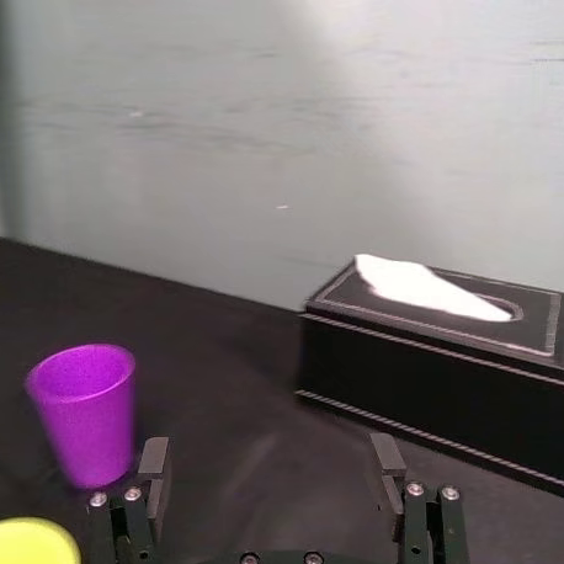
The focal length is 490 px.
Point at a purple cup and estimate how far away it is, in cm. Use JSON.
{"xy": [84, 411], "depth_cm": 29.3}
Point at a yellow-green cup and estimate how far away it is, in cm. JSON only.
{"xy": [1, 557], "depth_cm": 20.6}
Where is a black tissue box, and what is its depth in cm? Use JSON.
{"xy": [456, 370], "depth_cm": 32.7}
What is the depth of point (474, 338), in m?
0.325
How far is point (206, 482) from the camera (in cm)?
33.7
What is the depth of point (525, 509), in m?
0.313
